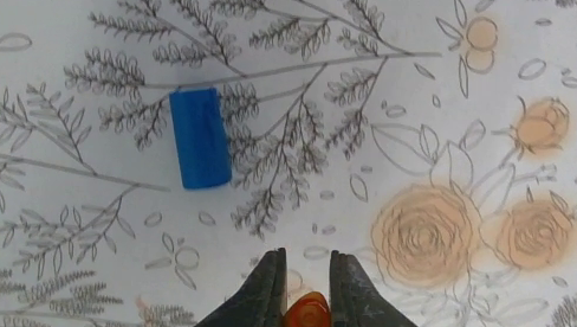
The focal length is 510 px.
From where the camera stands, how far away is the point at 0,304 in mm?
183

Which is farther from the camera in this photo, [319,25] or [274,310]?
[319,25]

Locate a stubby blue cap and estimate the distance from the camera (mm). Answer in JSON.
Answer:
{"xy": [200, 136], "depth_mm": 160}

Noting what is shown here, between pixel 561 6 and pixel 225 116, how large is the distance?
11.7cm

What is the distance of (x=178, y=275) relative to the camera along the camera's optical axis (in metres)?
0.18

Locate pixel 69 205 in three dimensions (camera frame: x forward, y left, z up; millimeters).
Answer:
(177, 74, -15)

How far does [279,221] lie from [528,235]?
9.1cm

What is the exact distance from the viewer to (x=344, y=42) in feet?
0.55

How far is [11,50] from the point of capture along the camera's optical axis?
0.17 meters

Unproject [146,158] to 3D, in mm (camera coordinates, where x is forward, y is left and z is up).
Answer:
(174, 47, 1)

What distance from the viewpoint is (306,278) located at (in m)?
0.18

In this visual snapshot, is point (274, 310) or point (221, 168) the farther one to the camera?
point (221, 168)

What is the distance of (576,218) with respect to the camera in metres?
0.18

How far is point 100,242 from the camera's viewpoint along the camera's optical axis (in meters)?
0.18

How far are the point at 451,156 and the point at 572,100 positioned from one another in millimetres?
46

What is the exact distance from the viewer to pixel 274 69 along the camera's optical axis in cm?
17.0

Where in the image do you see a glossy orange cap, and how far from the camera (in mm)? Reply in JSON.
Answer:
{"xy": [307, 320], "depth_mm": 119}

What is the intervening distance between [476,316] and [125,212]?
0.13 m
